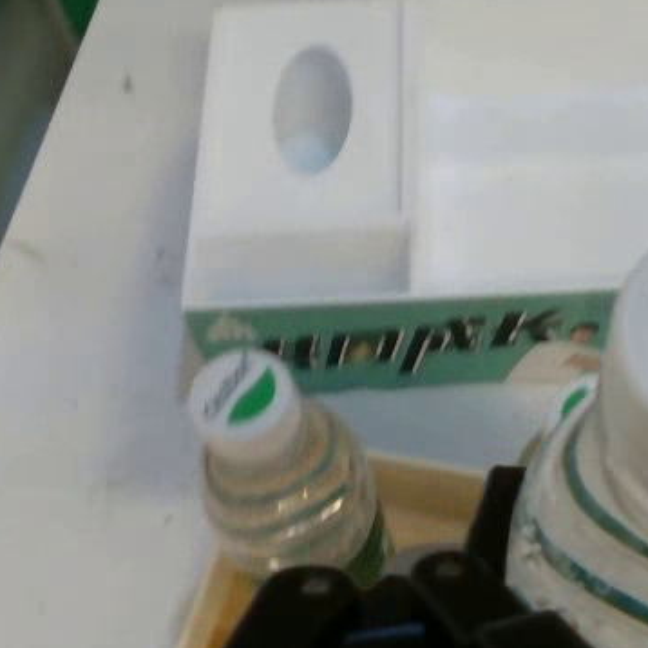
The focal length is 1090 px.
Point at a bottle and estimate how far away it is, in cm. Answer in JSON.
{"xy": [286, 480], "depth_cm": 35.2}
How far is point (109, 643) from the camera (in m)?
0.49
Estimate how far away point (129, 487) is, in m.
0.53
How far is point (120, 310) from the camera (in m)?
0.59
